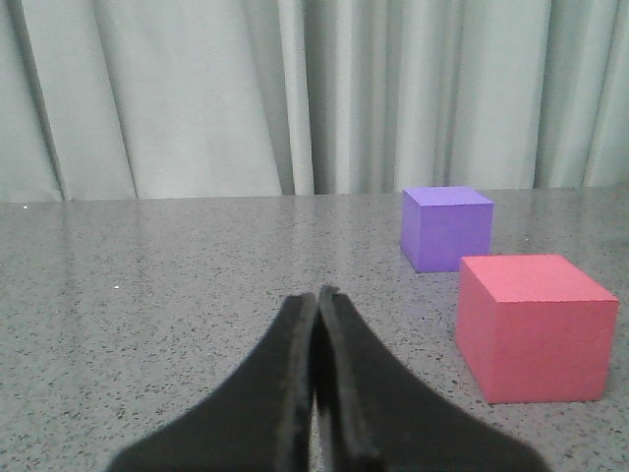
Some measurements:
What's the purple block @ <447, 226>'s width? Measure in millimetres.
approximately 82 mm

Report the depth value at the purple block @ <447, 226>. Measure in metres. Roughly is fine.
approximately 0.40 m

